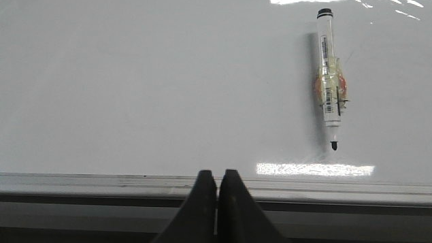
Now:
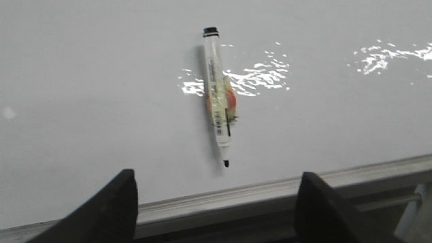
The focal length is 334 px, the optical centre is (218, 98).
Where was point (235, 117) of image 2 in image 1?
[345, 100]
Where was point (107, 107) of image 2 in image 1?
[218, 79]
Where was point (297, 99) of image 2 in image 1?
[417, 93]
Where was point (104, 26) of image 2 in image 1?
[225, 12]
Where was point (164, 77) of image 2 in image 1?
[273, 58]
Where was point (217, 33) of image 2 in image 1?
[331, 14]
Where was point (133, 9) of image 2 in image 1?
[251, 0]
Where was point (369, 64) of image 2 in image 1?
out of view
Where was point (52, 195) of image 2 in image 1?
[157, 153]
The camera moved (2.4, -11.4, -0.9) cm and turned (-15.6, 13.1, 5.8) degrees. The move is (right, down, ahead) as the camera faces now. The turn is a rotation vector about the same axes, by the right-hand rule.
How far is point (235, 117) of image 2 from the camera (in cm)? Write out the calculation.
Same point in image 1: (345, 100)
Lens distortion: small
Corrected for the turn = (345, 100) rotated by (15.6, -13.1, -5.8) degrees = (261, 0)
Disparity in y = 0 - 117 = -117 px
Pixels from centre = 0 - 98 = -98 px
Depth = (focal length * move down - pixels from centre * move ahead) / disparity = (334 * (-11.4) - (-98) * (-0.9)) / (-117) = (-3807.6 - 88.2) / (-117) = -3895.8 / (-117) = 33.3 cm
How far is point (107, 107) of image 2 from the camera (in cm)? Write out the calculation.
Same point in image 1: (218, 79)
Lens distortion: small
Corrected for the turn = (218, 79) rotated by (15.6, -13.1, -5.8) degrees = (131, -14)
Disparity in y = -14 - 107 = -121 px
Pixels from centre = -14 - 98 = -112 px
Depth = (focal length * move down - pixels from centre * move ahead) / disparity = (334 * (-11.4) - (-112) * (-0.9)) / (-121) = (-3807.6 - 100.8) / (-121) = -3908.4 / (-121) = 32.3 cm
